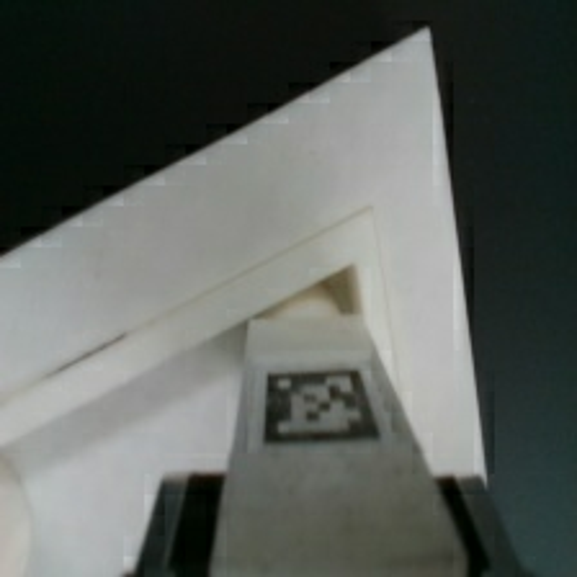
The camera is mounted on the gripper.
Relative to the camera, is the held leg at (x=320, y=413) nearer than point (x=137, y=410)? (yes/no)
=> yes
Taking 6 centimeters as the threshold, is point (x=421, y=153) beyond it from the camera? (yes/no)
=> yes
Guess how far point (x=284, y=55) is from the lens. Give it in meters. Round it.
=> 0.13 meters
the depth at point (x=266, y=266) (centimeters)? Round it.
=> 11 centimeters
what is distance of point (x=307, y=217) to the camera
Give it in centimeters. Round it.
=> 10 centimeters
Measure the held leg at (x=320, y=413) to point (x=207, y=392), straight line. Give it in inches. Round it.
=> 3 inches
